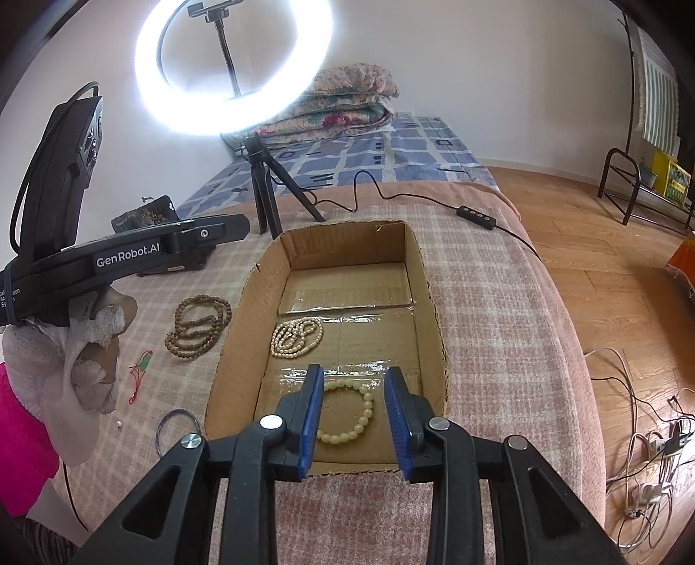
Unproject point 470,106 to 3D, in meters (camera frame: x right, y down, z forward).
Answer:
(0.700, -1.134, 1.125)

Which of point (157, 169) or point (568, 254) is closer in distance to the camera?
point (157, 169)

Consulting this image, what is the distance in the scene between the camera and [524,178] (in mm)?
1224

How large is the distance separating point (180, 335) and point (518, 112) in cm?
186.3

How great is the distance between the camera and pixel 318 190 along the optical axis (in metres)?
0.55

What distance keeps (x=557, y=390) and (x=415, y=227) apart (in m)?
0.31

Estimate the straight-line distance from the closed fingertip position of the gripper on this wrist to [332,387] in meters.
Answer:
0.12

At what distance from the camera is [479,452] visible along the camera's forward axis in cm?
6.5

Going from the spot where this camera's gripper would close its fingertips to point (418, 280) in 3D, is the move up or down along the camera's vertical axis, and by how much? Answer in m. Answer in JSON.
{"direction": "up", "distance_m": 0.059}

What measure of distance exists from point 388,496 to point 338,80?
1177 mm

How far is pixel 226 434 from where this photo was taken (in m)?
0.18

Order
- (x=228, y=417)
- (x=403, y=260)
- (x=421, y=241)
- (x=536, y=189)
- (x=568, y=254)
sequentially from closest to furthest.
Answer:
(x=228, y=417), (x=403, y=260), (x=421, y=241), (x=568, y=254), (x=536, y=189)

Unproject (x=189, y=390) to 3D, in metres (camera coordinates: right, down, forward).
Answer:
(-0.188, 0.104, 0.262)

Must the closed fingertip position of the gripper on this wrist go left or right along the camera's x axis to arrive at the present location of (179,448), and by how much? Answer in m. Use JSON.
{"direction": "left", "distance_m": 0.050}

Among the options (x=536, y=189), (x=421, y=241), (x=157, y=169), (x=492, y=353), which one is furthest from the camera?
(x=536, y=189)

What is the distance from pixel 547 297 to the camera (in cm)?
26.7

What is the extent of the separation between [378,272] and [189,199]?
882 millimetres

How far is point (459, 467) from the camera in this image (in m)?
0.06

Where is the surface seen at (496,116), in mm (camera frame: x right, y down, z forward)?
(870, -1101, 1119)

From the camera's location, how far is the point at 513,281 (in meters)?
0.29

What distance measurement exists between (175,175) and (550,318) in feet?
3.70

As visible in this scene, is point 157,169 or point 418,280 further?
point 157,169

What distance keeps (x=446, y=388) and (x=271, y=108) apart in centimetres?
35.4

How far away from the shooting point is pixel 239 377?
22.3 cm

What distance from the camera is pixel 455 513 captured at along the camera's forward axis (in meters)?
0.04

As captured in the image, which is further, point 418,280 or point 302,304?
point 302,304

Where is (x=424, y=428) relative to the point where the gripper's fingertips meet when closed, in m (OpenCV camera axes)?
(0.022, 0.003, -0.055)
